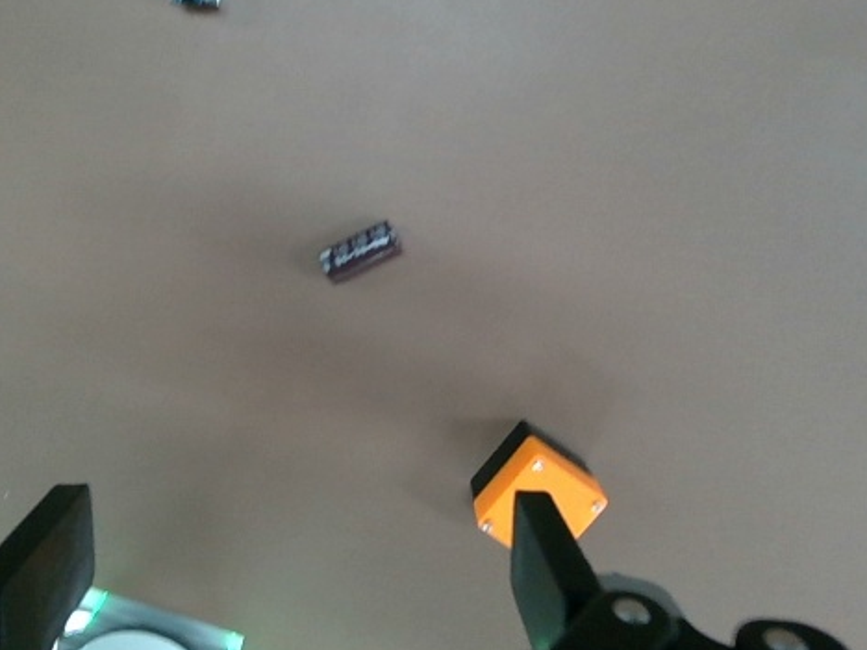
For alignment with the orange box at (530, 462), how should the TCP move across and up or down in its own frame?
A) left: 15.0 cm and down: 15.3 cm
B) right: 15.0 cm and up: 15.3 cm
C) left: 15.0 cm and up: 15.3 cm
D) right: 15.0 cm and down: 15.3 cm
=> D
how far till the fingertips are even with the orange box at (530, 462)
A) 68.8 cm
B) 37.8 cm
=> B
